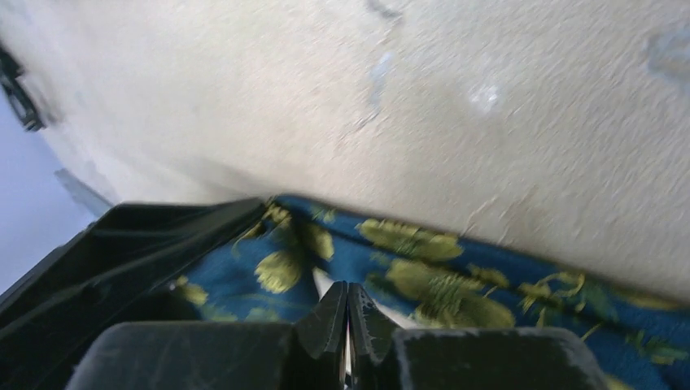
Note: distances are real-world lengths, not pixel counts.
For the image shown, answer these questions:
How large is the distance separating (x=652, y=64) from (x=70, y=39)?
0.336m

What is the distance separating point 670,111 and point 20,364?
0.196 metres

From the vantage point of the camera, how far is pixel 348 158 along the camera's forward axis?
0.454 feet

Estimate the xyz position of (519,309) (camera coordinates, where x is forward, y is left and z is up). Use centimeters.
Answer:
(11.4, -5.5, -3.6)

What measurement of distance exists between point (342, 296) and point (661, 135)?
95mm

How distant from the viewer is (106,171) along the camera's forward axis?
419 mm

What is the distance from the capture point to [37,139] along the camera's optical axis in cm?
58.8

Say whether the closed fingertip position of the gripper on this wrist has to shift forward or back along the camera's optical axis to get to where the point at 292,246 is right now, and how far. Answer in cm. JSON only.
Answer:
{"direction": "forward", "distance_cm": 2.3}

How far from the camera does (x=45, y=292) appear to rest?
138mm

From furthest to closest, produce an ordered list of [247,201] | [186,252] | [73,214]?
[73,214] > [247,201] > [186,252]

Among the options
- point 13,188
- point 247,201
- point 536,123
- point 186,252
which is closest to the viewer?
point 536,123

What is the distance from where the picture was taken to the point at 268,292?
0.543 ft

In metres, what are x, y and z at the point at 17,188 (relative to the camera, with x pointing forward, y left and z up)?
(0.591, 0.566, 0.018)

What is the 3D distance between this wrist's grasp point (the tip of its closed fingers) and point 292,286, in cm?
3.3

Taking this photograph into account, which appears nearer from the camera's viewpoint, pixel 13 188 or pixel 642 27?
pixel 642 27

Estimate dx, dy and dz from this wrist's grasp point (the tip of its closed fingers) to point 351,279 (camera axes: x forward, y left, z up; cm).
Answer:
(1.9, -0.2, -0.1)

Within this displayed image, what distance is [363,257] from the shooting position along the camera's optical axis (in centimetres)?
15.4

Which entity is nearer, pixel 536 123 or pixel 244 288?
pixel 536 123

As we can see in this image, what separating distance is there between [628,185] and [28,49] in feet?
1.567

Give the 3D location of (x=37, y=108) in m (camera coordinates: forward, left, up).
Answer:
(0.425, 0.383, 0.111)

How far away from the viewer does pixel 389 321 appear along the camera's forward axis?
0.315 feet

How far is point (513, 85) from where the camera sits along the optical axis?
8.6 cm

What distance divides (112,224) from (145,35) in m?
0.100

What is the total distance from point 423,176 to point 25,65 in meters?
0.480

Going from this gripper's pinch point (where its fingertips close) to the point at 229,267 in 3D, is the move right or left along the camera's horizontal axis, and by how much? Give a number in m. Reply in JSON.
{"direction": "left", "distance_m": 0.054}

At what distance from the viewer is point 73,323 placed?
0.131 meters
